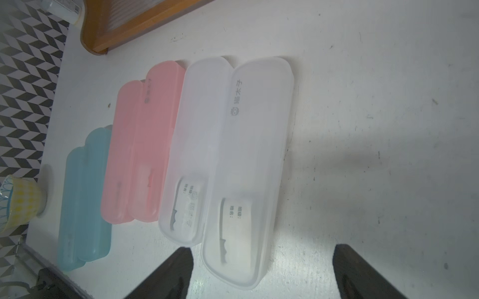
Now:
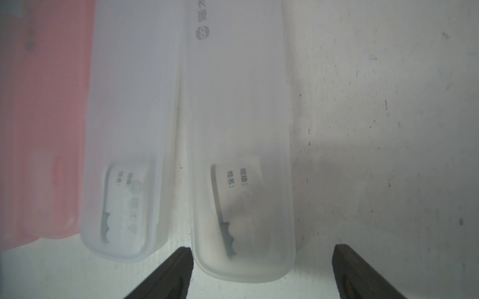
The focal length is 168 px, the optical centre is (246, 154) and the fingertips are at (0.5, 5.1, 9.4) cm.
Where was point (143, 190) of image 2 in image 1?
[198, 198]
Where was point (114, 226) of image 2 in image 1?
[178, 219]
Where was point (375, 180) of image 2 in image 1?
[366, 215]
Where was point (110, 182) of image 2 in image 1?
[179, 190]
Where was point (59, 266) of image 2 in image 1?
[142, 240]
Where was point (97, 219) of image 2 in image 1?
[169, 213]
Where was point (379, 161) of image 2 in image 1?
[370, 200]
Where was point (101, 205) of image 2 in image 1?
[173, 204]
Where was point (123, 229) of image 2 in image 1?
[184, 222]
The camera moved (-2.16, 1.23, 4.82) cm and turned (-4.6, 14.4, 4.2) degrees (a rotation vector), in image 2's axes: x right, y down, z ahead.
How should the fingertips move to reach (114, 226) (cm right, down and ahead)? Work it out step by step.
Same point in image 1: (178, 219)
Lens distortion: small, but non-square pixels can throw off triangulation
Depth by eye ≈ 13.1 cm
Right of the camera ≈ -10.4 cm
Down from the camera ≈ 5.3 cm
From the fingertips = (right, down, depth) - fingertips = (-10.4, 5.3, 13.1) - (0.5, 5.1, 9.4) = (-10.9, 0.2, 3.7) cm
Between the fingers? no
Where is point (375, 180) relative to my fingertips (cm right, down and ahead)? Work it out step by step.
Same point in image 1: (366, 215)
Lens distortion: small
With the camera's turn undone = (366, 215) rotated by (4.6, -14.4, -4.2) degrees = (312, 187)
Disparity in x = 312 - 375 = -63 px
Pixels from centre = 312 - 246 = 66 px
Depth = (focal length · move right - pixels from centre · move ahead) / disparity = (168 · (-2.16) - 66 · 4.82) / (-63) = (-362.88 - 318.12) / (-63) = -681 / (-63) = 10.8 cm
Right of the camera ≈ 8.2 cm
Down from the camera ≈ 1.5 cm
From the fingertips = (right, down, depth) - fingertips = (8.2, 1.5, 10.8) - (0.5, 5.1, 9.4) = (7.7, -3.6, 1.4) cm
Between the fingers? no
